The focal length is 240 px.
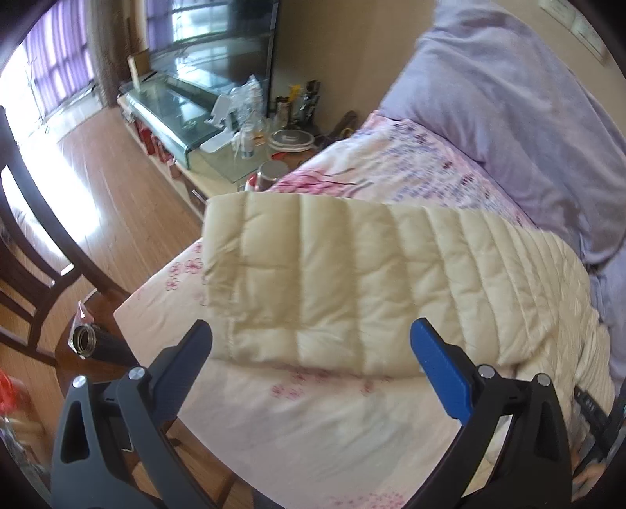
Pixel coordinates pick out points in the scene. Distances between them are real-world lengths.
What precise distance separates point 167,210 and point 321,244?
116.4 centimetres

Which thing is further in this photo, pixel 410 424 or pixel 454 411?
pixel 410 424

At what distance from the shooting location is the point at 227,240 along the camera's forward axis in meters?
0.170

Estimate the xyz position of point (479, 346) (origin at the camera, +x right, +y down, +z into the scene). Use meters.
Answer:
(0.144, 0.078, 0.159)

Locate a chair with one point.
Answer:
[35, 251]

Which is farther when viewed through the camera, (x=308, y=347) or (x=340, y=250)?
(x=340, y=250)

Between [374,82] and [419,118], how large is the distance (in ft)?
0.890

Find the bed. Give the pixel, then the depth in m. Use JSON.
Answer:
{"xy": [313, 422], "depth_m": 0.139}

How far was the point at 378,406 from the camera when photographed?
149 millimetres

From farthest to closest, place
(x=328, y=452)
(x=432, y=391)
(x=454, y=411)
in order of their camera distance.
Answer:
(x=432, y=391) → (x=328, y=452) → (x=454, y=411)

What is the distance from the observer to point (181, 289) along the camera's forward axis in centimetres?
16.7

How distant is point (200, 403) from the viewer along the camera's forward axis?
13.3cm

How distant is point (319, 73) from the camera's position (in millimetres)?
580

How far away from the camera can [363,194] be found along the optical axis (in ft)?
0.797

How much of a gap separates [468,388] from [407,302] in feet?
0.391

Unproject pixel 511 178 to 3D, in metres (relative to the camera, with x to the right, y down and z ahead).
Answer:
(0.341, -0.131, 0.287)

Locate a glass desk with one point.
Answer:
[183,117]

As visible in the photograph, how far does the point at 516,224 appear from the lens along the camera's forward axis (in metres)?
0.285

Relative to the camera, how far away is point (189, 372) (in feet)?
0.262

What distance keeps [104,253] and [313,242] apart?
1.295 meters
